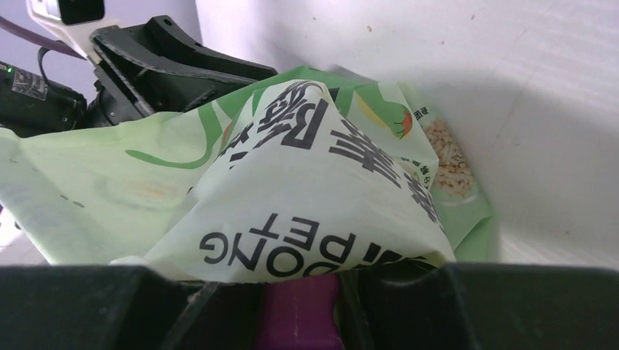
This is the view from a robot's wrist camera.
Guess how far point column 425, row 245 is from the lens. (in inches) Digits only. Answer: 3.0
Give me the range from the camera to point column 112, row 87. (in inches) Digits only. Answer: 9.2
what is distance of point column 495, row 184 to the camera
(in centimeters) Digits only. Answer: 15.5
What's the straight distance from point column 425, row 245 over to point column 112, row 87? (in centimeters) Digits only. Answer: 24.8
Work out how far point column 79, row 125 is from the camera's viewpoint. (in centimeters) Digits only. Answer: 27.1
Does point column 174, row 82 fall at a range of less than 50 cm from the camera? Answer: yes
